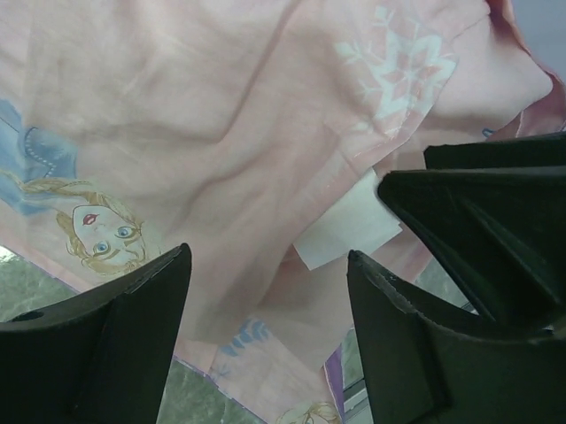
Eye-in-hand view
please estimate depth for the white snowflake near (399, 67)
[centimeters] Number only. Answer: 17.0
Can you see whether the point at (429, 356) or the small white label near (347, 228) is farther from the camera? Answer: small white label near (347, 228)
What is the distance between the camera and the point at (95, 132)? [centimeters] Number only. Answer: 16.7
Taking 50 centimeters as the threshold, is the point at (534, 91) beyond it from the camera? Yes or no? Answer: No.
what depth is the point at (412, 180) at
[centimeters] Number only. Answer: 14.2
